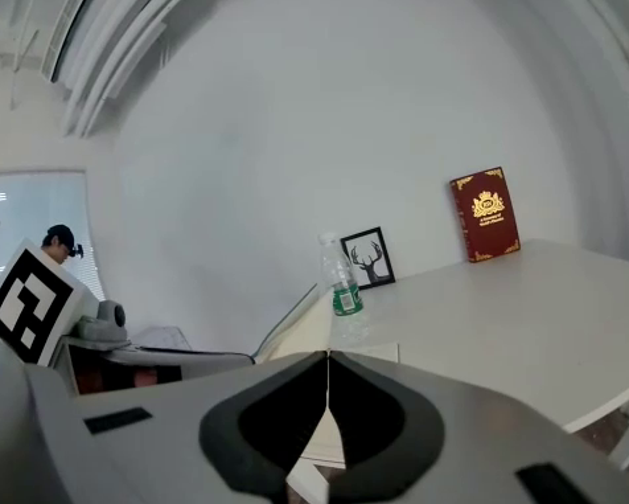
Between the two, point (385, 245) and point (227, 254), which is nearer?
point (385, 245)

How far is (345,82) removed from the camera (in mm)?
613

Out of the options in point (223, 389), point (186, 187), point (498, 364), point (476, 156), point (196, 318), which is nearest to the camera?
point (223, 389)

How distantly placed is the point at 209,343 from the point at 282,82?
1.469 m

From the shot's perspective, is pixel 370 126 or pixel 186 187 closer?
pixel 370 126

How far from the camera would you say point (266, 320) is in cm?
92.5

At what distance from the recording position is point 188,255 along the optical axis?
3.521ft

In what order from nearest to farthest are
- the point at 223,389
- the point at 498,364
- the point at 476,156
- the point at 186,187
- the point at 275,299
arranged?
the point at 223,389 → the point at 498,364 → the point at 476,156 → the point at 275,299 → the point at 186,187

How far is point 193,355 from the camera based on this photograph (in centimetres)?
11.1

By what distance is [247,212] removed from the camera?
0.862 m

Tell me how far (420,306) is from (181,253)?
1.253 metres

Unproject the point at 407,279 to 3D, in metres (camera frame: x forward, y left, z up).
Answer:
(0.621, -0.311, -0.092)

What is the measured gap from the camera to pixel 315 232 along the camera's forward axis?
758 millimetres

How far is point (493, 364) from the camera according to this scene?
0.569ft

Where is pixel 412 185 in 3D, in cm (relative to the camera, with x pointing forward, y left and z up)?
(59.8, -32.2, 22.2)

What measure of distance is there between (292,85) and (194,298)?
4.024ft

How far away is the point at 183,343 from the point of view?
4.075 ft

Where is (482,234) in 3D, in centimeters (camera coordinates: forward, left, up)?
(49.7, -51.9, 5.8)

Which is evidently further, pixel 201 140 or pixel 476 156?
pixel 201 140

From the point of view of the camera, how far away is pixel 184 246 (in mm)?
1076

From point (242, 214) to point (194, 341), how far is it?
3.277 ft

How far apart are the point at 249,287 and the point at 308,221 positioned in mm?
442

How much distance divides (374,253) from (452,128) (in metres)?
0.505
